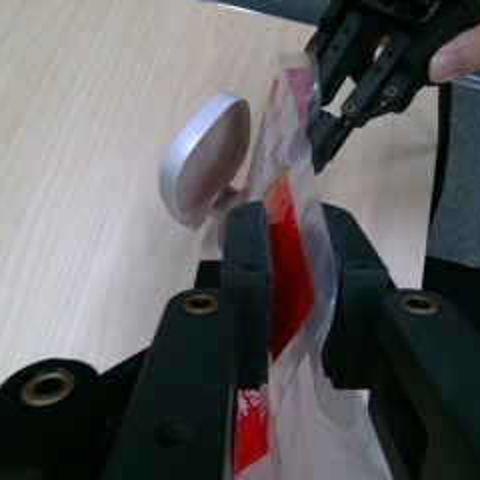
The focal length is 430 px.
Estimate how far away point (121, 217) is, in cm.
39.6
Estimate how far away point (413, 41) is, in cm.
23.7
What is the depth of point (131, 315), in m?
0.366
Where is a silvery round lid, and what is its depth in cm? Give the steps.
Location: (205, 157)
Edges: (183, 223), (225, 92)
Apparent span = sqrt((225 - 183)^2 + (223 - 92)^2) = 138 px
Real span ≈ 8.0 cm
Depth = focal length * real span / apparent span = 430 * 8.0 / 138 = 24.9 cm
